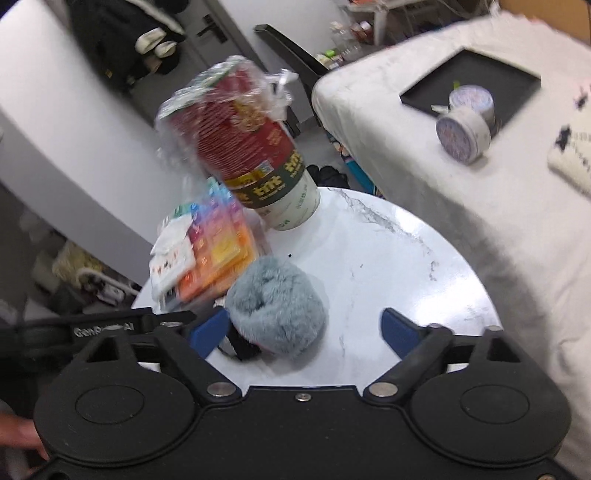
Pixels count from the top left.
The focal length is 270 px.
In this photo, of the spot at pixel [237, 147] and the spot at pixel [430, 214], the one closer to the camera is the spot at pixel [237, 147].
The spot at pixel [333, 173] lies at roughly 132.4 cm from the camera.
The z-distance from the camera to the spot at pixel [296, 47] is 105.5 cm.
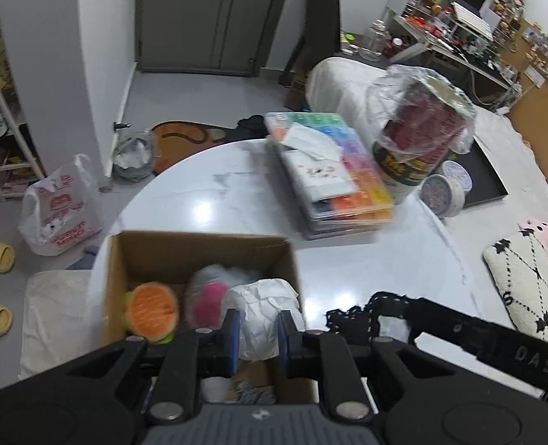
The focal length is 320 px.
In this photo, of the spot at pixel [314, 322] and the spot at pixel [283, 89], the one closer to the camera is the spot at pixel [314, 322].
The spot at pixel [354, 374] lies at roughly 7.3 cm from the camera.
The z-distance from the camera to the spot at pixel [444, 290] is 42.4 cm.
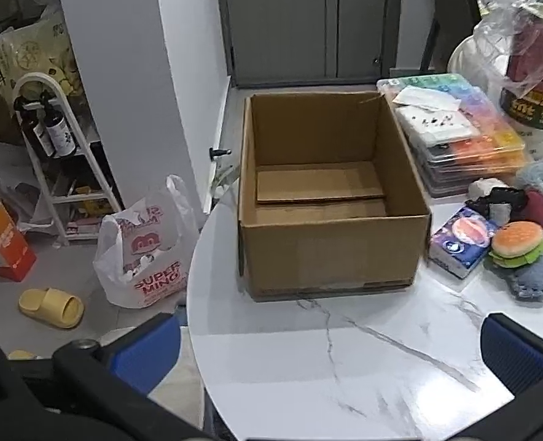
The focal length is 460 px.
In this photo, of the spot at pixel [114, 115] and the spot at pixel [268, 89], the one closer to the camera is the spot at pixel [114, 115].
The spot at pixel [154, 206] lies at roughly 122.3 cm from the camera.
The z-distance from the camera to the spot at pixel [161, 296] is 124.5 cm.
